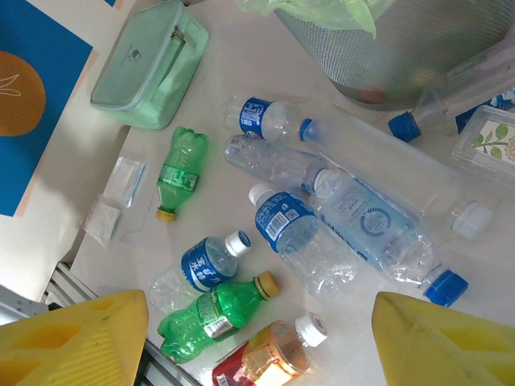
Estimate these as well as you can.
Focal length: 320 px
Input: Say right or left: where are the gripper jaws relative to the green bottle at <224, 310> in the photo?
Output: right
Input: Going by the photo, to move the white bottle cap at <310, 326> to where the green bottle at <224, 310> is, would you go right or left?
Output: left
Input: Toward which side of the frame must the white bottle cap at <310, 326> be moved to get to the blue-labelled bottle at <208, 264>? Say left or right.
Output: left
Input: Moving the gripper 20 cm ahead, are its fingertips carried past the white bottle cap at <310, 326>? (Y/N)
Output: Y.
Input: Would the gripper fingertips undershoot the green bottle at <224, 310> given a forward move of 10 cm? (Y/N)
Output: Y.
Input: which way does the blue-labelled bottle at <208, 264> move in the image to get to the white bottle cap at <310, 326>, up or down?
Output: down
